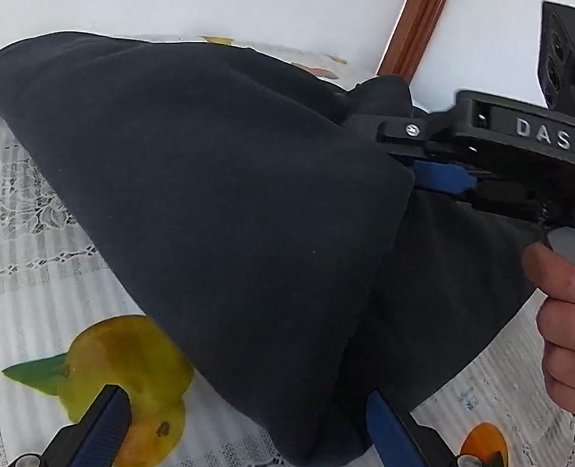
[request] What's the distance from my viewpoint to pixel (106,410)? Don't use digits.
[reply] eighty-four millimetres
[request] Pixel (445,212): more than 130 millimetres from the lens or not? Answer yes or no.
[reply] yes
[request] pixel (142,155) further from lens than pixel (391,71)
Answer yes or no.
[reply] no
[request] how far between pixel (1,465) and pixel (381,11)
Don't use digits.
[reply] eight hundred thirty-five millimetres
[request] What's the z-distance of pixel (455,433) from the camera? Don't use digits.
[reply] one hundred forty-five millimetres
